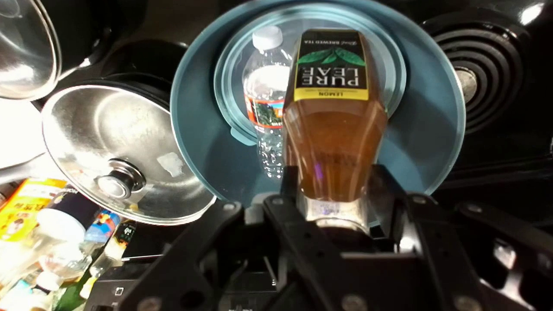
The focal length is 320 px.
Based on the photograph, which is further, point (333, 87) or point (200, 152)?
point (200, 152)

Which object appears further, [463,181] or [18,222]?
[18,222]

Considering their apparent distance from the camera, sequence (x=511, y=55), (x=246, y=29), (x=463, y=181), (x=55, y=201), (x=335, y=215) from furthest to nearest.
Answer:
(x=55, y=201) > (x=463, y=181) > (x=511, y=55) > (x=246, y=29) > (x=335, y=215)

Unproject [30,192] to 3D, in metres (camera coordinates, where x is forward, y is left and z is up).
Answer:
(0.679, 0.530, -0.079)

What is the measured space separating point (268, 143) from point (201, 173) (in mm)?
90

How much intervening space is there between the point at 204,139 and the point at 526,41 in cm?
40.0

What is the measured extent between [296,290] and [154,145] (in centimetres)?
48.7

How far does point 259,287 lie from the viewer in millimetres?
449

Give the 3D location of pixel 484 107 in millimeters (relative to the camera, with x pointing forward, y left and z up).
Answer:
(422, -274, 65)

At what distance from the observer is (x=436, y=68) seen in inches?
11.98

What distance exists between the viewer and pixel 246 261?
120 millimetres

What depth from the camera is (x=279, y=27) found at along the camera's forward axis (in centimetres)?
31.0

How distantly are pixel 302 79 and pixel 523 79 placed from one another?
0.364 meters

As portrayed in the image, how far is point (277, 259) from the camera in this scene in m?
0.121

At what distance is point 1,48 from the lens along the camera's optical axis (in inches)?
15.17

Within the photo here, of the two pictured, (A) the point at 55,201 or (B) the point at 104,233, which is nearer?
(A) the point at 55,201

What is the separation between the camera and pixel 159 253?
60.1 centimetres

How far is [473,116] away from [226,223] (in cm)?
44.3

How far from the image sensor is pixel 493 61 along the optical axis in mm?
387

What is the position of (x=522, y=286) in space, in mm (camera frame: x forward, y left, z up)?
(101, -78, -42)

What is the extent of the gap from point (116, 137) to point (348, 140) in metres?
0.472

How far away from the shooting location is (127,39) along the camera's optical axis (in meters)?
0.441

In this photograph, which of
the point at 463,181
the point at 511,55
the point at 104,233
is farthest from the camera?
the point at 104,233
